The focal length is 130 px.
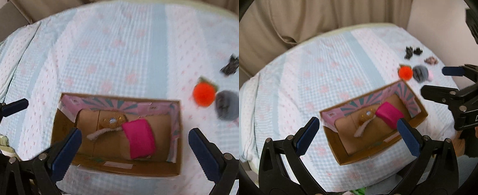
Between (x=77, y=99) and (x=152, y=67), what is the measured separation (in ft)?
0.848

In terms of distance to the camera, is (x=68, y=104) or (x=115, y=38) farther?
(x=115, y=38)

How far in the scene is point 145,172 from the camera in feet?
0.736

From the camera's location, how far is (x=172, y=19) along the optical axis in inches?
18.27

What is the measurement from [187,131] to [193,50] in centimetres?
30.0

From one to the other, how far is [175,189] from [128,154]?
0.175 metres

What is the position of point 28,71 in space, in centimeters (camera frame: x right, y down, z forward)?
(-52.3, -13.7, 56.4)

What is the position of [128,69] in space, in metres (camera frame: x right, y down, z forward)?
(0.031, -0.094, 0.420)

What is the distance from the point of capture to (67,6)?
0.733 metres

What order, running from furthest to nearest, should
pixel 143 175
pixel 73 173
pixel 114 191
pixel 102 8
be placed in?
pixel 102 8
pixel 73 173
pixel 114 191
pixel 143 175

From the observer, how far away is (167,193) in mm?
256

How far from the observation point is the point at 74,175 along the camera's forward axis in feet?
1.080

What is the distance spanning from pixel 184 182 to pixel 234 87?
360 mm

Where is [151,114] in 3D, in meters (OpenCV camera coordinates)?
(0.087, 0.048, 0.332)

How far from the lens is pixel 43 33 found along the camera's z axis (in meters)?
0.673

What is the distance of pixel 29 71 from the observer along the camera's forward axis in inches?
22.05

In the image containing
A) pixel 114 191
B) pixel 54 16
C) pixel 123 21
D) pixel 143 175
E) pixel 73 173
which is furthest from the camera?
pixel 54 16

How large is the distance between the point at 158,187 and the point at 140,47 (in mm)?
467

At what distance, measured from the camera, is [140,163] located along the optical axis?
278 millimetres

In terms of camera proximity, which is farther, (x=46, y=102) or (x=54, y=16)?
(x=54, y=16)

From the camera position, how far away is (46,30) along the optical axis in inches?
26.42

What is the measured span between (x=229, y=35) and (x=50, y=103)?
0.848 metres

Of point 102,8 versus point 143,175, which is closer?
point 143,175
